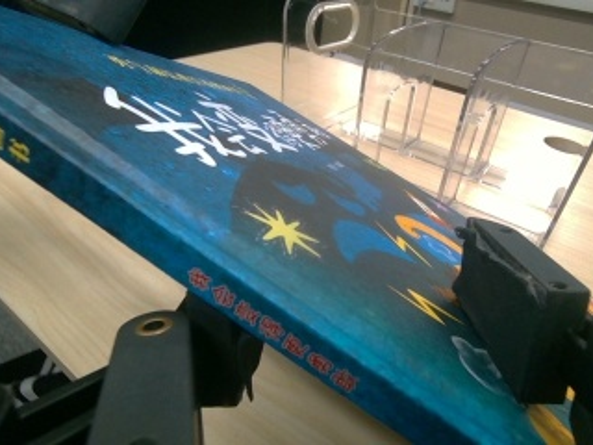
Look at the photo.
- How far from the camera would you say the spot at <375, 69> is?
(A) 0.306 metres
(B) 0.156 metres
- (A) 0.306 metres
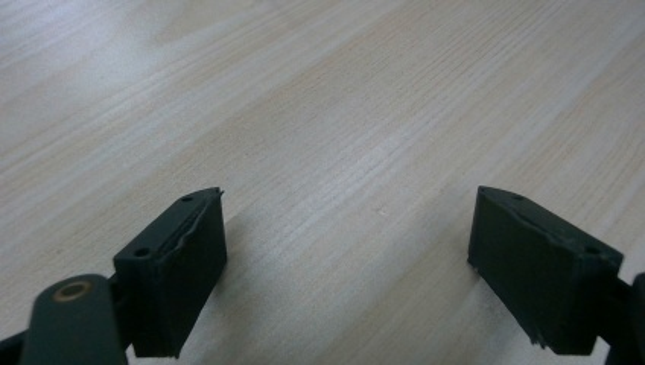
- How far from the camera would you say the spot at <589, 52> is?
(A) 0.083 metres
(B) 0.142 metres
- (B) 0.142 metres
